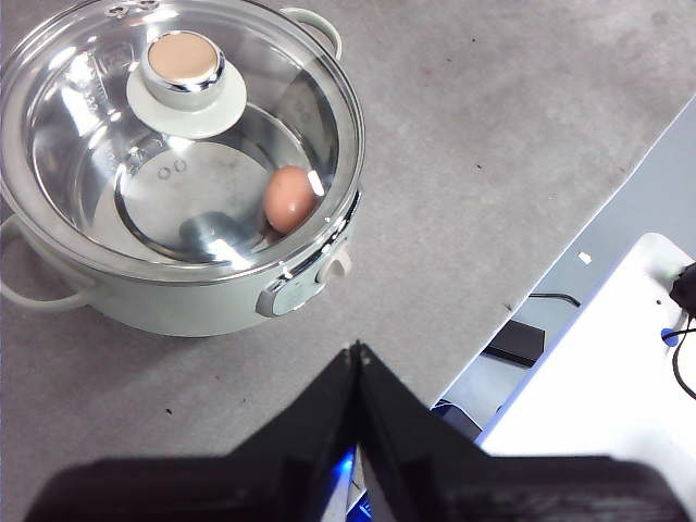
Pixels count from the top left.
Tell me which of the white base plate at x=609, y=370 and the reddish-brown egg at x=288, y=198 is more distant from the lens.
white base plate
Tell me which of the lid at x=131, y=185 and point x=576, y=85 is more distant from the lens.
point x=576, y=85
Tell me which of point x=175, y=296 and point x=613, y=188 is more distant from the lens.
point x=613, y=188
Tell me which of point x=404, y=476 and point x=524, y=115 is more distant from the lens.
point x=524, y=115
